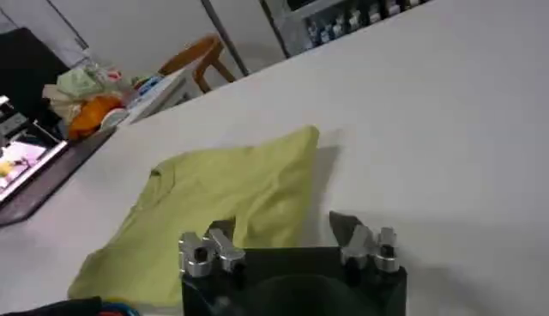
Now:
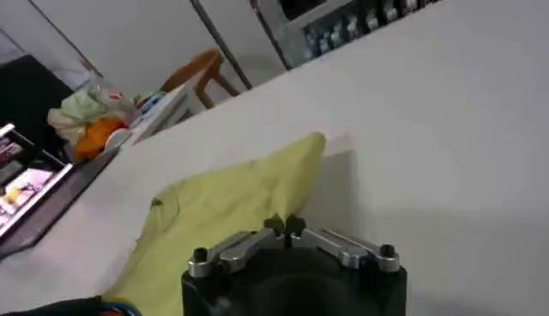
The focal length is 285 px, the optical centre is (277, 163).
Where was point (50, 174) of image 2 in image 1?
[43, 150]
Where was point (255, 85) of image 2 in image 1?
[252, 72]
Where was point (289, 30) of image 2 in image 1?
[291, 19]
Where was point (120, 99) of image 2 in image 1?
[118, 78]
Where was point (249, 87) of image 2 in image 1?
[246, 74]
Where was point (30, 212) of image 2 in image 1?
[23, 186]
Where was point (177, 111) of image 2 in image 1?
[175, 94]
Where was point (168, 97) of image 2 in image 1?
[167, 80]
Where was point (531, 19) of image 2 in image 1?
[525, 19]
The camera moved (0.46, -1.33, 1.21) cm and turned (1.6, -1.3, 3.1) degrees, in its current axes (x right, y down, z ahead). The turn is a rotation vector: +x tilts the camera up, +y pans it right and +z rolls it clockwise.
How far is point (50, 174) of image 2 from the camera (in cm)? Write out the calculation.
Same point in image 1: (43, 150)
Lens distortion: small
Corrected for the turn = (43, 150) rotated by (-1.6, 1.3, -3.1) degrees = (54, 170)
Shift in x = 54 - 50 = 4 px, too small to triangulate
Depth by eye ~ 93.6 cm
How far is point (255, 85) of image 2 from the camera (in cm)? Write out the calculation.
Same point in image 1: (252, 72)
Lens distortion: small
Corrected for the turn = (252, 72) rotated by (-1.6, 1.3, -3.1) degrees = (254, 82)
Shift in y = 82 - 85 = -3 px, too small to triangulate
Depth by eye ~ 216.1 cm
